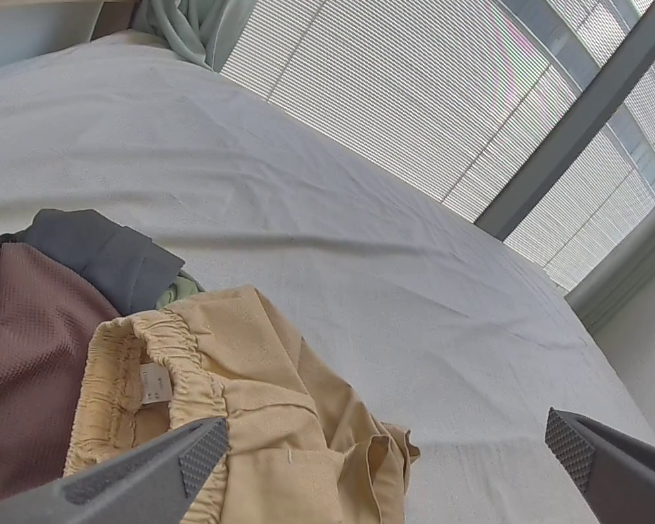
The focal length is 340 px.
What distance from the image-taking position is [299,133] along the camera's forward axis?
0.942 m

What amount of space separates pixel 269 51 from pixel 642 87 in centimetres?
157.3

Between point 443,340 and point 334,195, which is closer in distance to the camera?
point 443,340

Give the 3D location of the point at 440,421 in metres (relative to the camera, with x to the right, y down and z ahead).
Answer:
(0.141, 0.208, 0.403)

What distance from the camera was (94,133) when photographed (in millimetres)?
439

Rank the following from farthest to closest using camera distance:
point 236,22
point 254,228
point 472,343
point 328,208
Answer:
point 236,22
point 328,208
point 472,343
point 254,228

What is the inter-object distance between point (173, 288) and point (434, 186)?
1284 mm

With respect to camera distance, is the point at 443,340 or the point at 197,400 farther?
the point at 443,340

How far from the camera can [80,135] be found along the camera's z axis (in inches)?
16.50

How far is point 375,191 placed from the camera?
0.931 meters

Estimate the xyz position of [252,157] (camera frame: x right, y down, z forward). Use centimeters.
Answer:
(-15.1, -20.5, 66.1)

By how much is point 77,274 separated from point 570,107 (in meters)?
1.689

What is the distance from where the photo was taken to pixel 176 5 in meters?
0.750

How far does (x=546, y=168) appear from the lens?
49.18 inches

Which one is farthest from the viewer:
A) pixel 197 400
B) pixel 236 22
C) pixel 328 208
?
pixel 236 22

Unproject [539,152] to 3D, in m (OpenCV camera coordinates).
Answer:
(0.933, -0.488, 1.288)

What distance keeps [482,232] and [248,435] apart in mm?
1373

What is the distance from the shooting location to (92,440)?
176 millimetres

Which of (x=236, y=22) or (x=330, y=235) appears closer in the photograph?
(x=330, y=235)

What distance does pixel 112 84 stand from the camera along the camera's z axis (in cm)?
56.2

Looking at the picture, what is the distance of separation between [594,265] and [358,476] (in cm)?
200.3

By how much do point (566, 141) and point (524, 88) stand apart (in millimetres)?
304

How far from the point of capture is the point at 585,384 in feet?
2.429
